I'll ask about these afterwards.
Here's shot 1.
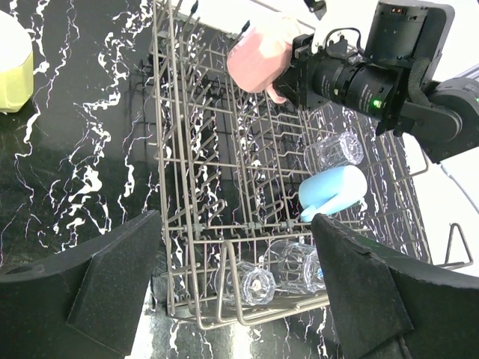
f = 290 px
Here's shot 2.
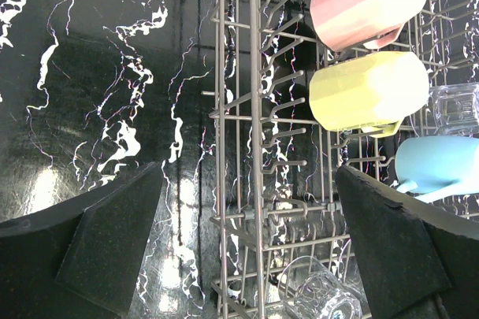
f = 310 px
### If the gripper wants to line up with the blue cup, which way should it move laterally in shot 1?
right

